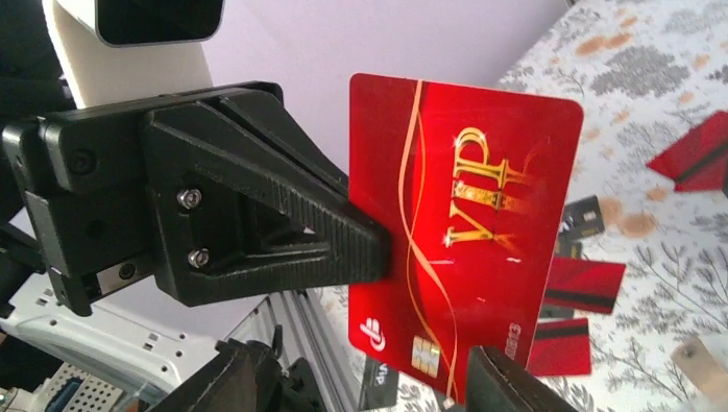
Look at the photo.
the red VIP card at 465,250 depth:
0.104 m
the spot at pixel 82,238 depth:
0.133 m
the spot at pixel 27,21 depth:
0.165 m
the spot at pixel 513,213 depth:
0.094 m
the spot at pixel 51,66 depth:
0.175 m
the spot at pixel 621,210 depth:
0.443 m
